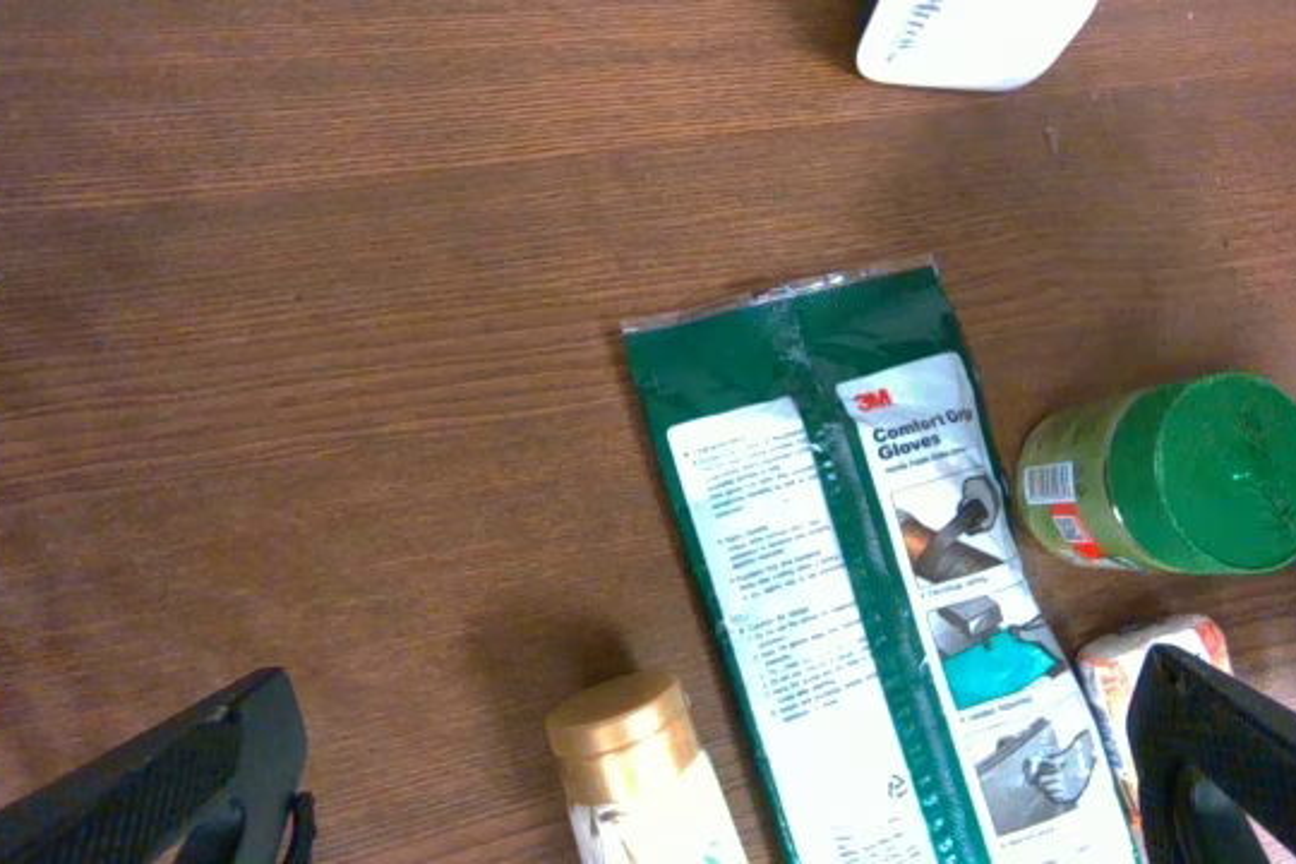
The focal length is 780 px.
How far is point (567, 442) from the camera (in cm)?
30.4
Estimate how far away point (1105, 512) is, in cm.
26.7
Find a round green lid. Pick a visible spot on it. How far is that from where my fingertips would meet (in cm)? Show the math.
Where the fingertips would meet: at (689, 709), depth ≈ 9.5 cm
Round green lid: at (1215, 459), depth ≈ 25.2 cm
Ahead = object depth - fingertip depth = 25.2 - 9.5 = 15.7 cm
Right of the fingertips ≈ 17.0 cm
Down from the fingertips ≈ -2.5 cm
Distance = sqrt(ahead^2 + right^2 + down^2) = sqrt(15.7^2 + 17.0^2 + (-2.5)^2) = 23.3 cm
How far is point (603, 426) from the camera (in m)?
0.307
